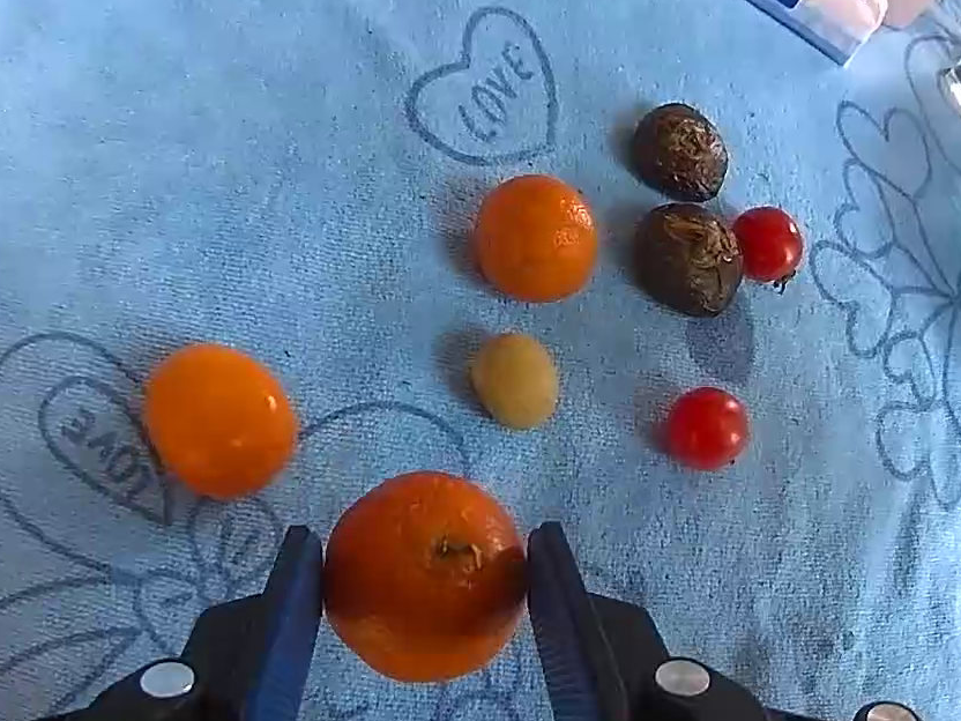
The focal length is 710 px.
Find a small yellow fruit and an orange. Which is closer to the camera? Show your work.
Small yellow fruit: at (515, 380), depth ~ 20.0 cm
Orange: at (424, 578), depth ~ 11.4 cm
Compare the depths: 11.4 < 20.0
Closer: orange
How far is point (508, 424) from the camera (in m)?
0.206
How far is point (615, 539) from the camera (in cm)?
20.9
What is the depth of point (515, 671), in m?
0.188
